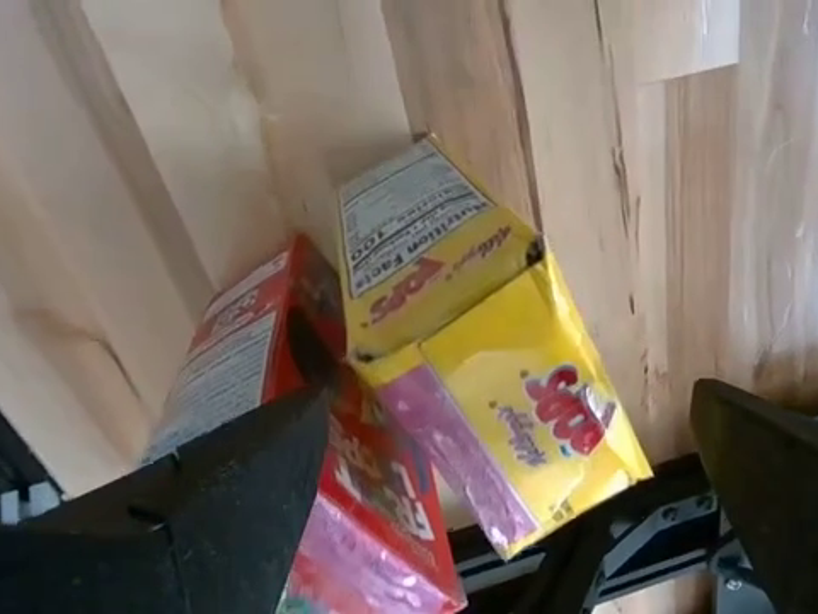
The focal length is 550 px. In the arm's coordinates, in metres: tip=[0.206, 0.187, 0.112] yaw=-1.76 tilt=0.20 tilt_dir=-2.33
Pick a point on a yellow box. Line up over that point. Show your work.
Yellow box: pixel (479, 324)
Spot straight below the gripper: (516, 400)
Error right in the image ≈ -0.008 m
Error up in the image ≈ 0.019 m
Image right, in the arm's axes = (cos(yaw), sin(yaw)) = (cos(-1.76), sin(-1.76)) = (-0.188, -0.982)
Image up, in the arm's axes = (-sin(yaw), cos(yaw)) = (0.982, -0.188)
Move = error right × image right + error up × image up = -0.008 × (-0.188, -0.982) + 0.019 × (0.982, -0.188) = (0.020, 0.004) m
New position = tip + move = (0.206, 0.187) + (0.020, 0.004) = (0.226, 0.191) m
Length of the move = √(0.020² + 0.004²) = 0.02040 m
Lined up before moving (within 0.02 m)? 0.02040 ≥ 0.02, so no
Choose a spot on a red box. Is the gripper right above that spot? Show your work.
Red box: pixel (249, 357)
Spot straight below the gripper: (516, 400)
Error right in the image ≈ -0.059 m
Error up in the image ≈ -0.007 m (measured in the arm's xy plane; from this camera angle, the point appears above the landing spot)
Image right, in the arm's axes = (cos(yaw), sin(yaw)) = (cos(-1.76), sin(-1.76)) = (-0.188, -0.982)
Image up, in the arm's axes = (-sin(yaw), cos(yaw)) = (0.982, -0.188)
Move = error right × image right + error up × image up = -0.059 × (-0.188, -0.982) + (-0.007) × (0.982, -0.188) = (0.004, 0.059) m
New position = tip + move = (0.206, 0.187) + (0.004, 0.059) = (0.210, 0.246) m
Length of the move = √(0.004² + 0.059²) = 0.059 m
Lined up (within 0.02 m)? 0.059 ≥ 0.02, so no
